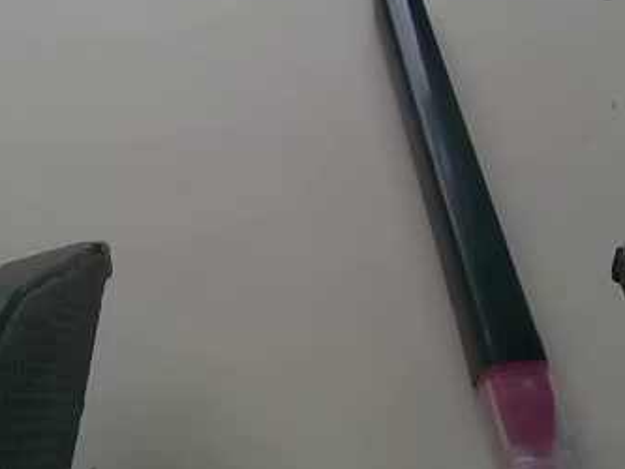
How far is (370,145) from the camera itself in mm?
143

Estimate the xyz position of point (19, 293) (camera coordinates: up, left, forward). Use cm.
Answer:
(-0.6, 2.9, 7.3)

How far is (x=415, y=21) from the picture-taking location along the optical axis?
147 mm

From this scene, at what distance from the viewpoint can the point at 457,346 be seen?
0.398ft

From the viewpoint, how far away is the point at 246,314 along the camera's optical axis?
120 mm

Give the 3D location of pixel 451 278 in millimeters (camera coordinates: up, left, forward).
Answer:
(-7, -22, 120)

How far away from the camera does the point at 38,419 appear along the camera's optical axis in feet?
0.249

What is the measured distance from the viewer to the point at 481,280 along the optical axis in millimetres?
117

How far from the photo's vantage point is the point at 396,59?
14.4cm

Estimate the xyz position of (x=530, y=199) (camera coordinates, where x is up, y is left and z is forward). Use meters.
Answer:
(0.006, -0.040, 0.135)

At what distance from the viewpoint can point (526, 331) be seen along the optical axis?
0.369ft

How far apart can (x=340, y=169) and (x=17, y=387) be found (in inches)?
3.19

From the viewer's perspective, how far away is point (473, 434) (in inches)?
4.44
